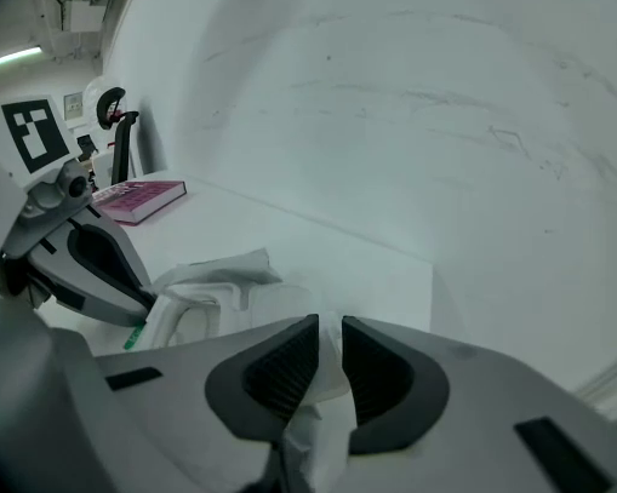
1. Which is closest to the camera between the surface at (427,200) and the surface at (393,258)?
The surface at (427,200).
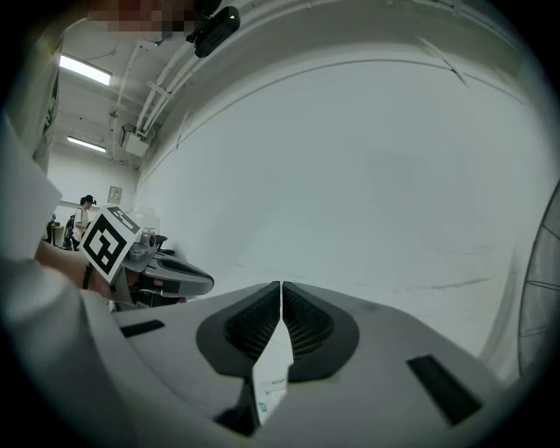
2. Which is closest to the camera between the surface at (213,129) and the surface at (325,209)?
The surface at (325,209).
